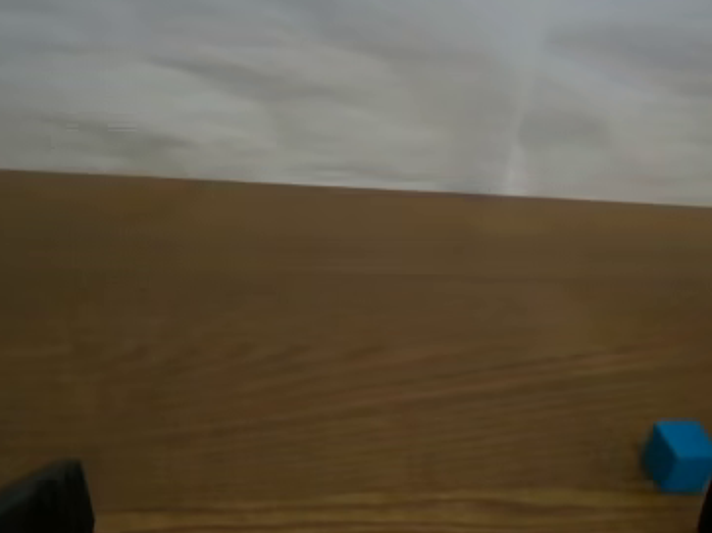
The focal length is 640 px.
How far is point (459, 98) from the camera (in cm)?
61.9
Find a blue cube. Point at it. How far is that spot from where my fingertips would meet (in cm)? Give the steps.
Where the fingertips would meet: pixel (389, 505), depth ≈ 9.6 cm
Blue cube: pixel (683, 455), depth ≈ 33.2 cm
Ahead = object depth - fingertip depth = 33.2 - 9.6 = 23.6 cm
Right of the fingertips ≈ 15.5 cm
Down from the fingertips ≈ 6.2 cm
Straight-line distance = √(ahead² + right² + down²) = √(23.6² + 15.5² + 6.2²) = 28.9 cm
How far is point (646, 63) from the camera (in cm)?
62.8
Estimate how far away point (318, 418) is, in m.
0.358
